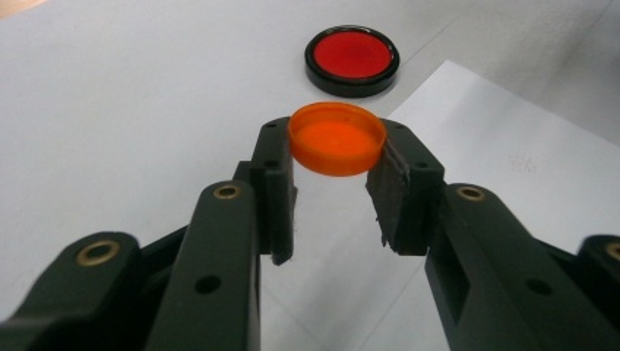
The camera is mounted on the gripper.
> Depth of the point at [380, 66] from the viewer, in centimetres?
22.4 centimetres
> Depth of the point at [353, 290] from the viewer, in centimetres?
15.2 centimetres
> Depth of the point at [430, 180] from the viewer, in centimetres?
7.3 centimetres
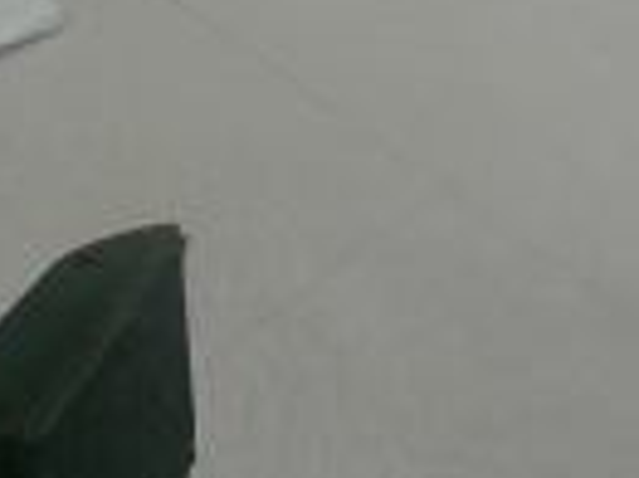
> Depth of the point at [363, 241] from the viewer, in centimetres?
20.2 centimetres
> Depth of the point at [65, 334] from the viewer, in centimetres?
8.1 centimetres
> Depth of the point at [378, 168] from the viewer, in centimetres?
21.6 centimetres
